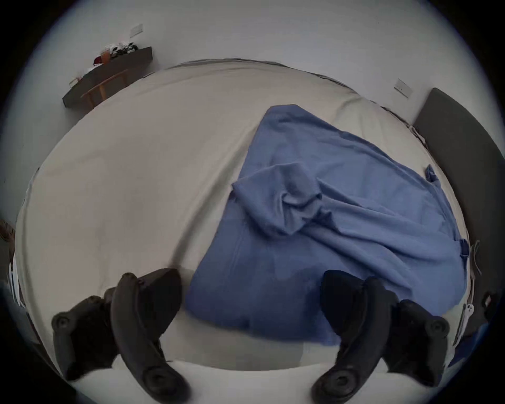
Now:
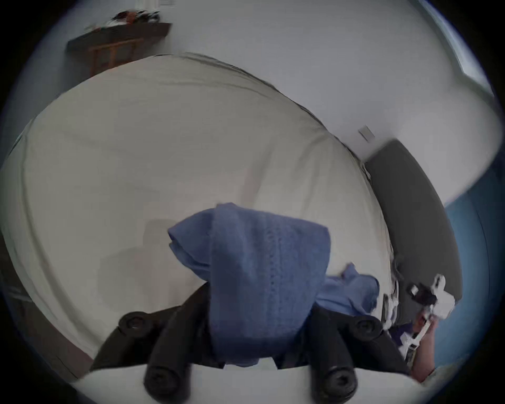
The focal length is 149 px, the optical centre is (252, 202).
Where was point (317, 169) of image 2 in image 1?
[367, 131]
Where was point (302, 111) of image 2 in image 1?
[323, 79]
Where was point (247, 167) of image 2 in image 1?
[229, 143]
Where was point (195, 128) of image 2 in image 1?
[155, 119]
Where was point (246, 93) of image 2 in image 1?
[243, 71]
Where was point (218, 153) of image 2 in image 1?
[176, 137]
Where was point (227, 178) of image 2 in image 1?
[179, 173]
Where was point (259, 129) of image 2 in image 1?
[260, 94]
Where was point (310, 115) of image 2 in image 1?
[334, 82]
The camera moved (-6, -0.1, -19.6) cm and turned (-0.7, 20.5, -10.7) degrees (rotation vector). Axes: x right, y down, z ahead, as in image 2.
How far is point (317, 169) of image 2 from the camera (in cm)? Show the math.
Same point in image 1: (367, 131)
Lens distortion: too large to triangulate
Depth by eye ≈ 55.2 cm
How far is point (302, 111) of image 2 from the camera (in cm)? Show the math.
Same point in image 1: (323, 79)
Lens distortion: too large to triangulate
Depth by eye ≈ 97.3 cm
